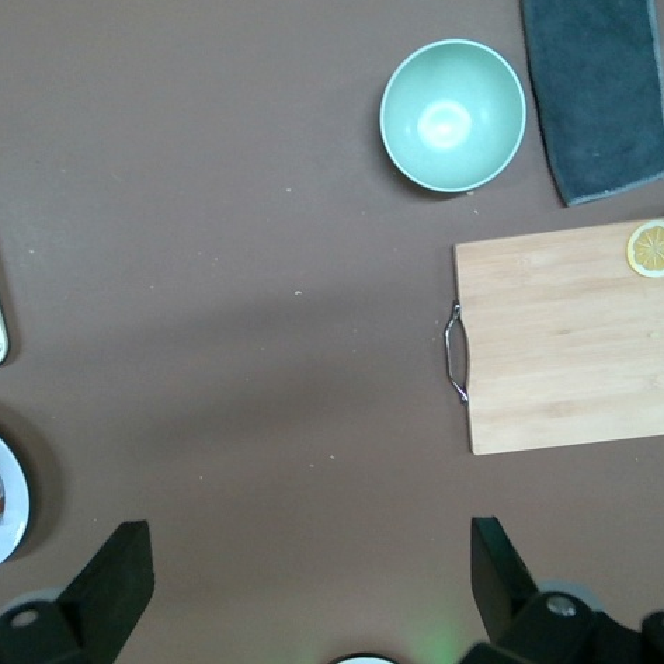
Suppose the pale green bowl located at (x=452, y=110) moved straight down the image without any sideways drift. Would it end up in the right half of the frame? yes
Tapping the cutting board located at (x=580, y=341) on its right edge sends it which way, away from the centre or toward the centre of the image? toward the centre
Which way should the pale green bowl located at (x=452, y=110) be pushed to move it toward the middle of the photo, left or right? left
